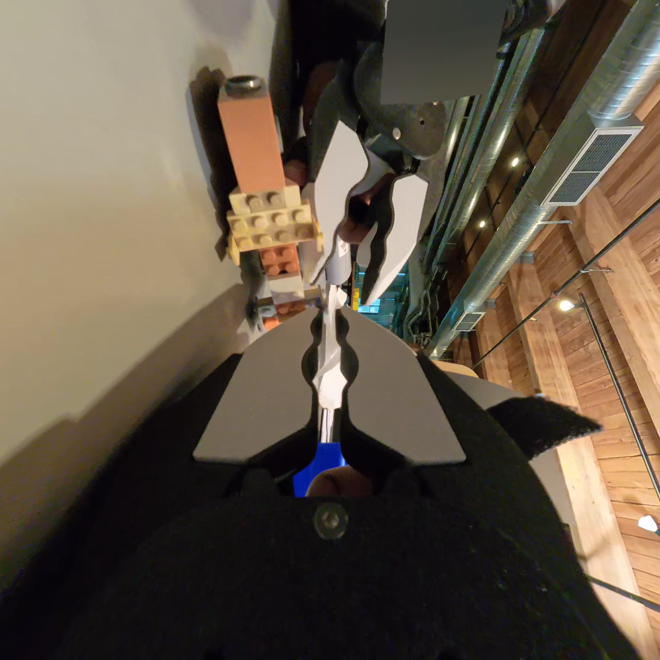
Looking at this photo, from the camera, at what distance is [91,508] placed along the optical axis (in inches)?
2.41

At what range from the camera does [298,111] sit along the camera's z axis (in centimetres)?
22.9

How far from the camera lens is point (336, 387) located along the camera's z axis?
1.481 feet

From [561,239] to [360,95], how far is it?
4.60 metres

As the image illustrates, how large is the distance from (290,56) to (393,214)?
5.52 inches

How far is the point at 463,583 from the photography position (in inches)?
1.69

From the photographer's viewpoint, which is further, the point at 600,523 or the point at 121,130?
the point at 600,523

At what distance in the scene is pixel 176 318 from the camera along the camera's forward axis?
87 millimetres

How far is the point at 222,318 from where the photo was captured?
0.12m

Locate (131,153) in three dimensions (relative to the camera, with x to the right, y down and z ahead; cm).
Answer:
(-4.8, -4.3, 6.7)

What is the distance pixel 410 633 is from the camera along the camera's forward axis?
0.04m

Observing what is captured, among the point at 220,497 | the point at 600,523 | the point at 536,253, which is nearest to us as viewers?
the point at 220,497

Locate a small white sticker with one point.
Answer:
(343, 248)

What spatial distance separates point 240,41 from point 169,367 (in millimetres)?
141

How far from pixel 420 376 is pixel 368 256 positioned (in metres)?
0.14

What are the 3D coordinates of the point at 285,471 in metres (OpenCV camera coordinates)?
(-0.011, 0.036, 0.071)

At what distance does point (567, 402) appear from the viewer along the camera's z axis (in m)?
3.20

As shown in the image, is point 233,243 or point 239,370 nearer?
point 239,370
